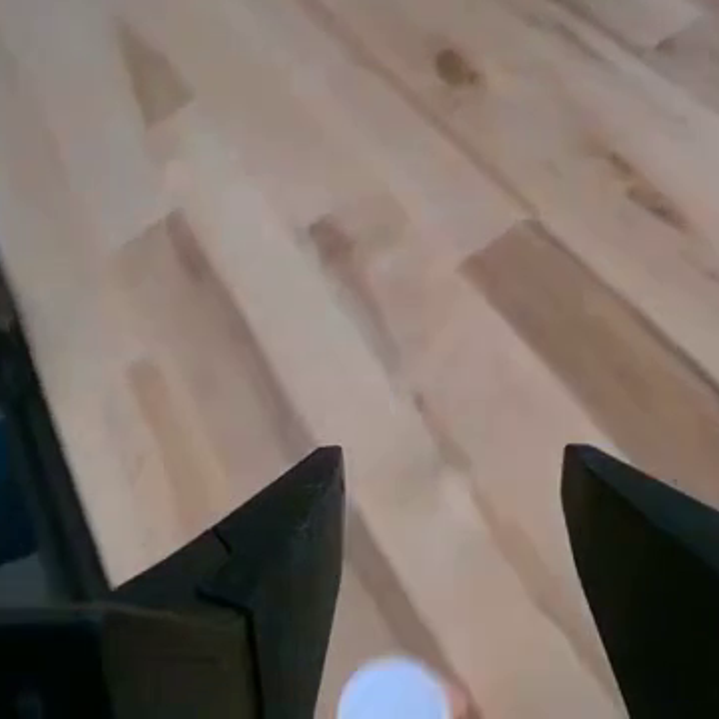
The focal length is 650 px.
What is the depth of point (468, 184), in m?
0.293
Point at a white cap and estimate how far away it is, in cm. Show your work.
Location: (400, 682)
Edge pixels: (344, 688), (446, 688)
Apparent size = 446 − 344 = 102 px
Real size ≈ 2.4 cm
Distance from the camera = focal length × real size ÷ apparent size = 650 × 2.4 ÷ 102 = 15.3 cm
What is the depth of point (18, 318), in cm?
31.4
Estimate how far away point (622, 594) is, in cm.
8.3
